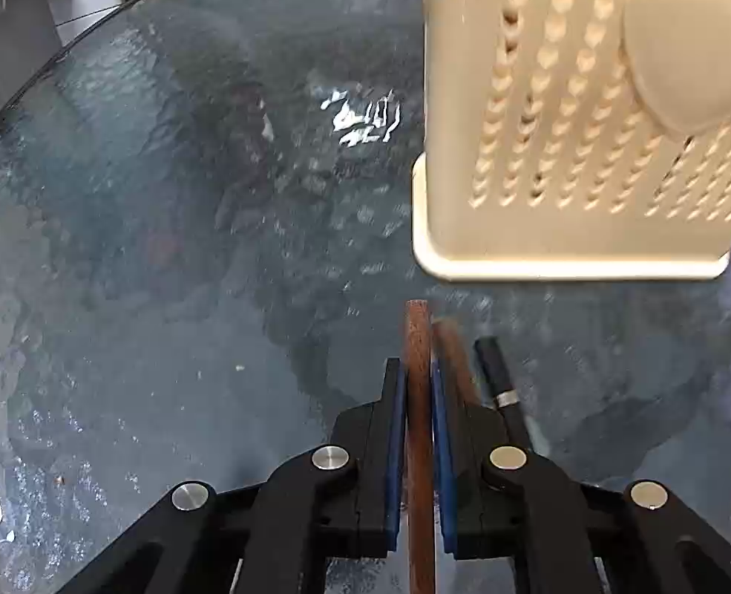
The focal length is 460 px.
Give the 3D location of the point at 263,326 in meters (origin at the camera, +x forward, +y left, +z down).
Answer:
(0.155, 0.035, 0.010)

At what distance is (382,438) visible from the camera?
9.2 centimetres

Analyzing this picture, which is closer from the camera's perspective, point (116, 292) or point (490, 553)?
point (490, 553)

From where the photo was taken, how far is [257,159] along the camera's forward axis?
197 mm

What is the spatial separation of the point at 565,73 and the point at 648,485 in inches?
3.36

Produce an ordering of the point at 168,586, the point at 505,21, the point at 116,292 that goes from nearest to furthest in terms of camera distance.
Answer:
1. the point at 168,586
2. the point at 505,21
3. the point at 116,292

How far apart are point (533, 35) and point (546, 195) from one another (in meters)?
0.053

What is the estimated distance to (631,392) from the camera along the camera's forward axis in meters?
0.132

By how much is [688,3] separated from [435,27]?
2.15 inches

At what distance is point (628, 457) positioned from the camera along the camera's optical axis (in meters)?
0.121

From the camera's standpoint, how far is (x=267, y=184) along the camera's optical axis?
0.188 m

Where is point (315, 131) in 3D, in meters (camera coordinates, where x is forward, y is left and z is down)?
(0.204, 0.025, -0.077)

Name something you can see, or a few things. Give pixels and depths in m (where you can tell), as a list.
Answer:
- cream perforated utensil holder [645, 51]: 0.072 m
- brown chopstick [418, 459]
- round glass table [162, 200]

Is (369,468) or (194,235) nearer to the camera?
(369,468)

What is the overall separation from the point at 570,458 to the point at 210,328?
127 millimetres

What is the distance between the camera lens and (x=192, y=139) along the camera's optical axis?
0.208m

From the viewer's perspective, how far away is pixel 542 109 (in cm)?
9.2

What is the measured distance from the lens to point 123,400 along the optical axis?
14.2 centimetres
